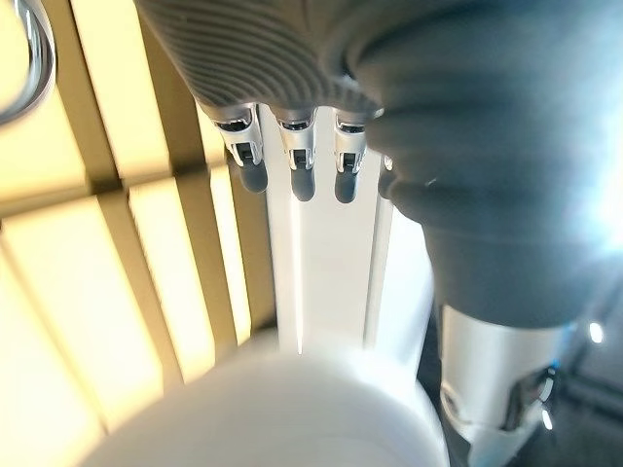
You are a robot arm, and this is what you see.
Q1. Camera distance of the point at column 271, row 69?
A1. About 8.2cm

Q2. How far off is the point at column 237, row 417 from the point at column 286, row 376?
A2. About 3.4cm

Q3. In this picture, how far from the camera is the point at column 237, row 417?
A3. About 16.2cm

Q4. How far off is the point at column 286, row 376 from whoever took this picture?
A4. About 18.1cm

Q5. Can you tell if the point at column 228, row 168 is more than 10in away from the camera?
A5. Yes

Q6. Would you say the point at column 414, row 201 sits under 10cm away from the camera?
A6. Yes

